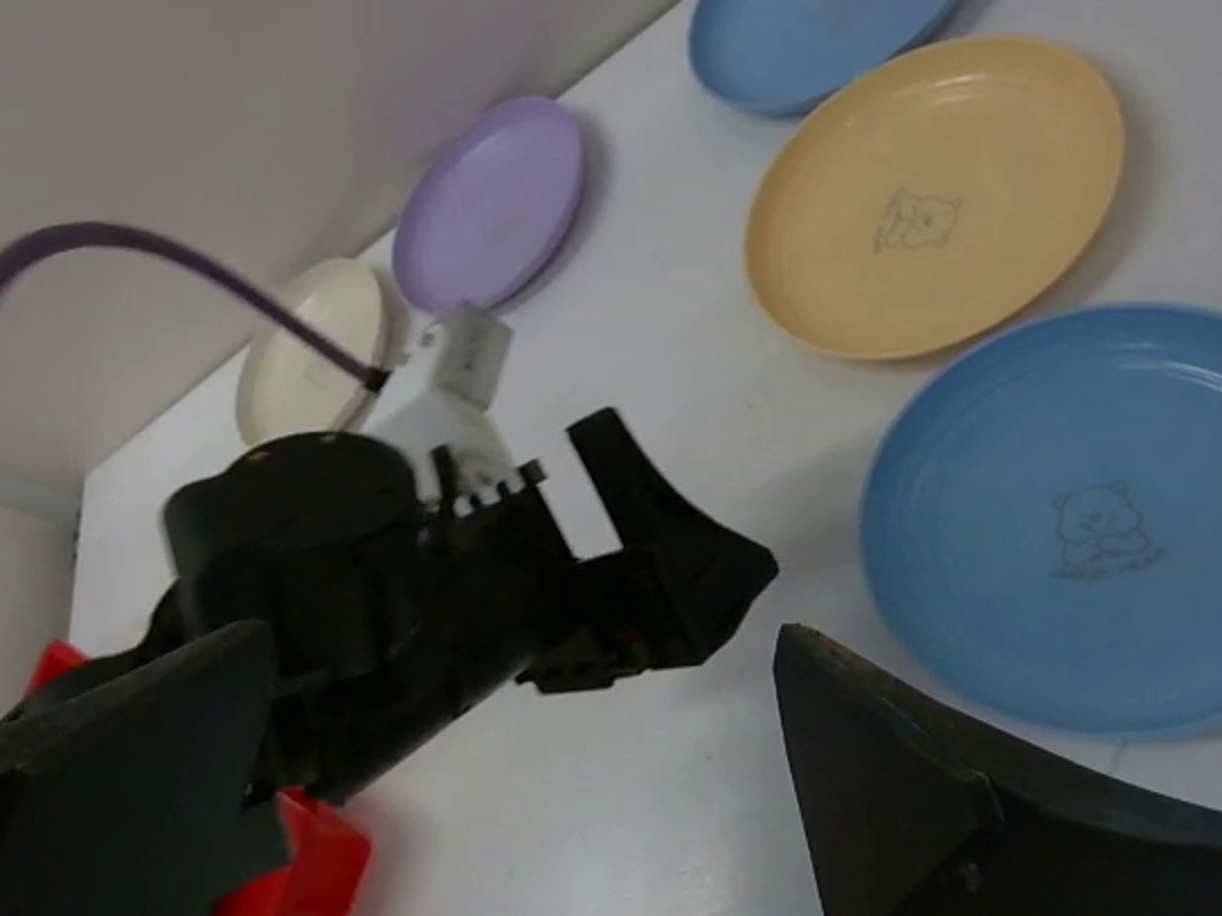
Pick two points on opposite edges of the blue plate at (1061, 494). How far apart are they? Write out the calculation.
Actual span ≈ 19.5 cm
Opposite edges: (1057, 318), (1057, 728)
Apparent span = 728 - 318 = 410 px
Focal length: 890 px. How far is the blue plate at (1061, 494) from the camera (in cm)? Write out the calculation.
Distance = focal length · actual span / apparent span = 890 · 19.5 / 410 = 42.3 cm
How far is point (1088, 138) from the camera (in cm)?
45.0
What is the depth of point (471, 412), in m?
0.33
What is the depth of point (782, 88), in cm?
59.3
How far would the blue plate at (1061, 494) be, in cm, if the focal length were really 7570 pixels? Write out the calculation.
Distance = focal length · actual span / apparent span = 7570 · 19.5 / 410 = 360.0 cm
